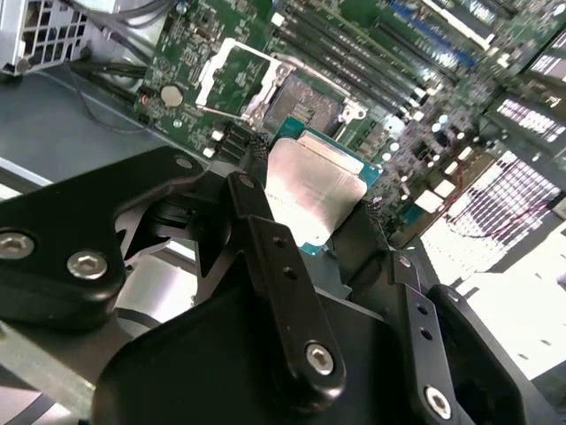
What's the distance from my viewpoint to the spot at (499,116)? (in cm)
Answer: Roughly 30.2 centimetres from the viewpoint.
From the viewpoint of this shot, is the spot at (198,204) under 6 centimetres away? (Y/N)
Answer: N.
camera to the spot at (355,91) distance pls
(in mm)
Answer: Close to 321 millimetres.
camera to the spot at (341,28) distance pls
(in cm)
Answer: 29.4 centimetres or so.
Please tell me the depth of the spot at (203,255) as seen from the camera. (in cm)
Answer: 10.6 centimetres from the camera.
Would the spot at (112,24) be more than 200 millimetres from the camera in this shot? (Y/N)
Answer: Y.
